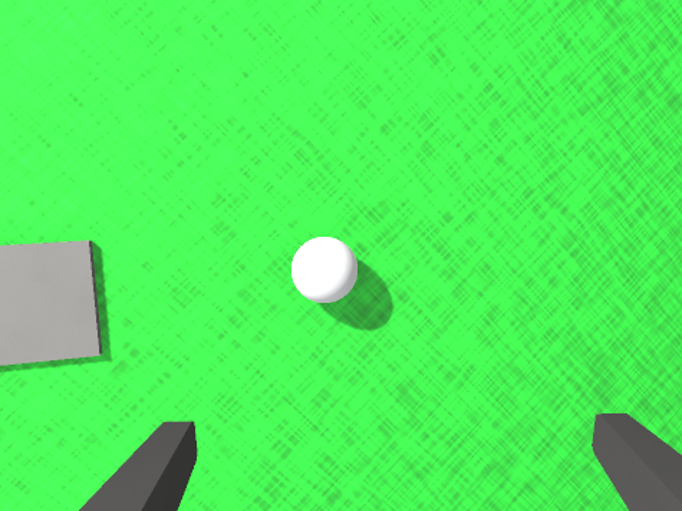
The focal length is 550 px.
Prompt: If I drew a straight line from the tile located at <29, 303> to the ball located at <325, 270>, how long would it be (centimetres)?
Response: 11.3

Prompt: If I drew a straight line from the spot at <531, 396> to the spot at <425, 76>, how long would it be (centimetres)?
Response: 15.6

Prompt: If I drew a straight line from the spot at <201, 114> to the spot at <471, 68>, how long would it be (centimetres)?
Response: 11.8

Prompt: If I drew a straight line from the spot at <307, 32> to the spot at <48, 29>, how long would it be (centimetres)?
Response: 9.9

